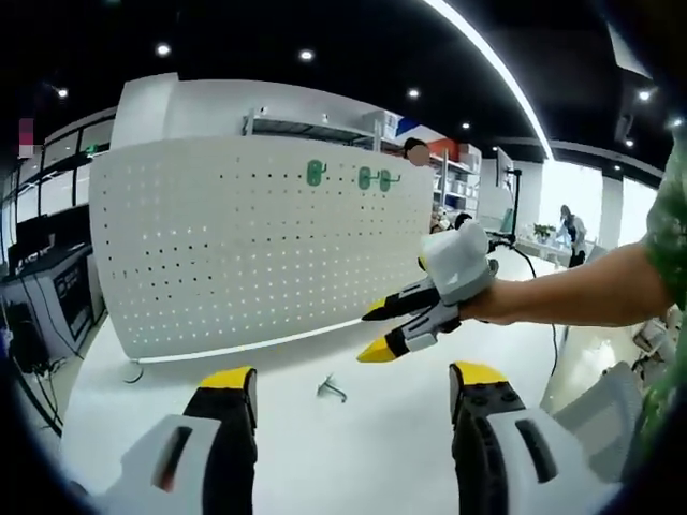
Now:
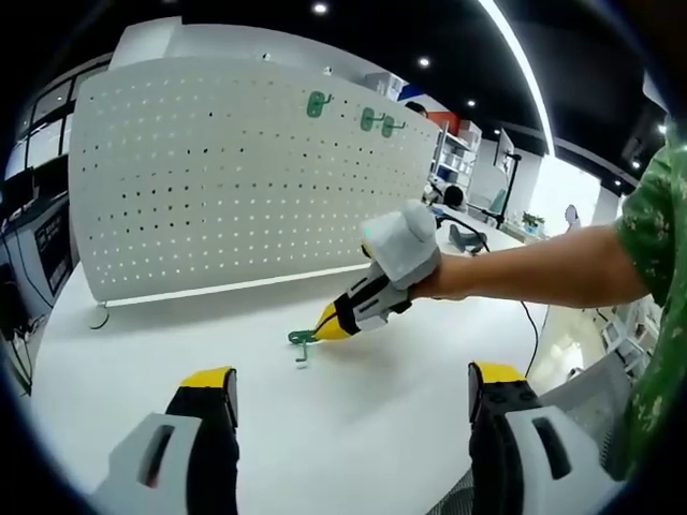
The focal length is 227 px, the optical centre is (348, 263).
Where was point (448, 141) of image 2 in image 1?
[450, 168]
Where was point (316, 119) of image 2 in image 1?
[316, 187]
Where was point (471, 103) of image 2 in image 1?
[466, 126]
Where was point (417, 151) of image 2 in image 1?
[415, 199]
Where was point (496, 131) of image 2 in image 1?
[494, 148]
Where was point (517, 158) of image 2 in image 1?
[518, 173]
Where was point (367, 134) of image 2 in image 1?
[366, 192]
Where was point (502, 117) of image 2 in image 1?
[497, 133]
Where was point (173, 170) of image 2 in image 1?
[191, 246]
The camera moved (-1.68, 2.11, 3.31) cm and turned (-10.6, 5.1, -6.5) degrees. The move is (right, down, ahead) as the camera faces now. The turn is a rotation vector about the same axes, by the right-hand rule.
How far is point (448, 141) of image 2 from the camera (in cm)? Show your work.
Same point in image 1: (450, 168)
Lens distortion: too large to triangulate
Estimated depth ≈ 355.2 cm
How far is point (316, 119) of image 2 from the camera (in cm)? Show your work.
Same point in image 1: (316, 187)
Lens distortion: too large to triangulate
Estimated depth ≈ 29.8 cm
